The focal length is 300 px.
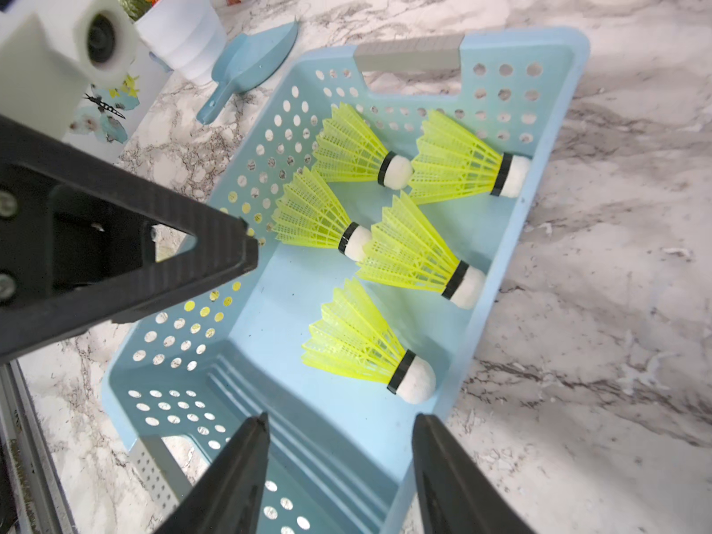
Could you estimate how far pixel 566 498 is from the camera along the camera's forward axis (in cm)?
16.0

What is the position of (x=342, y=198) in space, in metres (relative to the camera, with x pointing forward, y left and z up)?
(0.278, 0.013, 0.059)

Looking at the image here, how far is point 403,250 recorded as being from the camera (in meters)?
0.189

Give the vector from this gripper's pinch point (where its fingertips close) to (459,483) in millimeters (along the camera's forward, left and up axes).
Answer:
(-22, -31, 3)

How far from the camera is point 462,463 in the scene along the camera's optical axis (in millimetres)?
77

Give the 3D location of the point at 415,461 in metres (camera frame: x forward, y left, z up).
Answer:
(0.098, -0.018, -0.058)

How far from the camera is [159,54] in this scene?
0.440 meters

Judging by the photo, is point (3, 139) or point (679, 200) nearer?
point (3, 139)

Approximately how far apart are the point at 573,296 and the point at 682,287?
0.154 ft

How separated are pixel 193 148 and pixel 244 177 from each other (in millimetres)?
267

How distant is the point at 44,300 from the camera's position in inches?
2.49

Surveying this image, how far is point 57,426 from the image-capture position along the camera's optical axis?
330mm

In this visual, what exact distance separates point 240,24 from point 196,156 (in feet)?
0.939

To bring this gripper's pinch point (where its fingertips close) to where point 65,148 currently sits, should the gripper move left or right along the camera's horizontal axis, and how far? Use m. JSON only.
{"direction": "left", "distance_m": 0.060}

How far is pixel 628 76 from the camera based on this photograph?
0.226 m

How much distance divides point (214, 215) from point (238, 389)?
210 millimetres

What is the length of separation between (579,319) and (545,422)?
58 mm

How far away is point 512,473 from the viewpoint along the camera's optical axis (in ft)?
0.560

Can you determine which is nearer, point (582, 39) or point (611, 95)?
point (582, 39)

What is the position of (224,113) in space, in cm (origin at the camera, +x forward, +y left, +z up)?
(43.5, 20.0, 21.6)

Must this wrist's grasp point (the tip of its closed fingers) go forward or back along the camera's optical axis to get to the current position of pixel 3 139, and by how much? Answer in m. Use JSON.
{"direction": "back", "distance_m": 0.038}

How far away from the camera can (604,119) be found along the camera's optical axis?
0.728 ft

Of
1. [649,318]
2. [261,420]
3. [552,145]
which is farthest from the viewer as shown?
[649,318]

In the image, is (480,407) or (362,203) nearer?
(480,407)

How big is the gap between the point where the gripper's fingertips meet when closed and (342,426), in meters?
0.128

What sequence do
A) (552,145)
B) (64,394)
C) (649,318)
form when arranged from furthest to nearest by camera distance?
(64,394) > (649,318) > (552,145)

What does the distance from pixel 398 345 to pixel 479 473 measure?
4.43 inches
